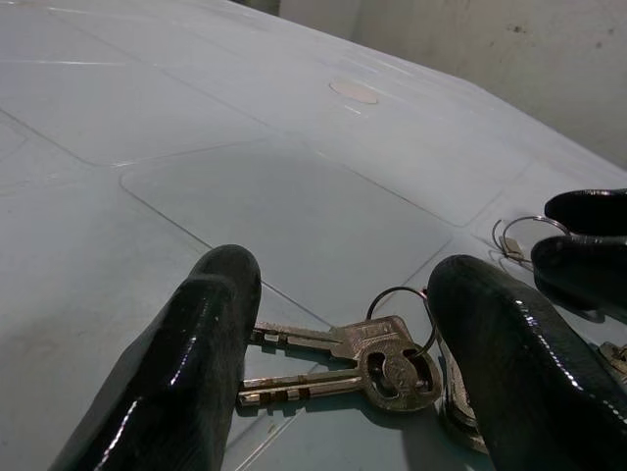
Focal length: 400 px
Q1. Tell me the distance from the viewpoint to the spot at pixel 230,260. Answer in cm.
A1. 9.5 cm.

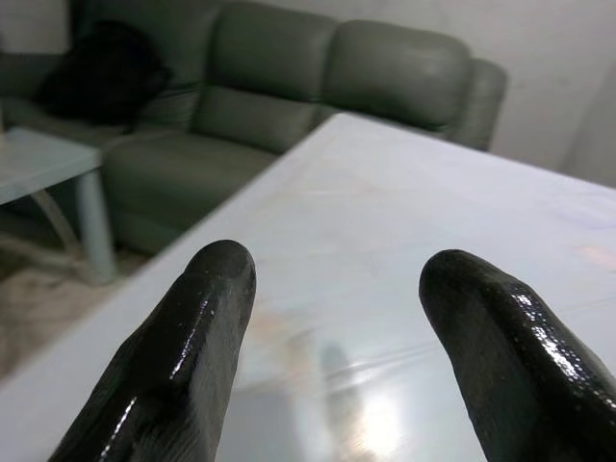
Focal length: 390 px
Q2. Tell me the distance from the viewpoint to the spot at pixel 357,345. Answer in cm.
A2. 24.2 cm.

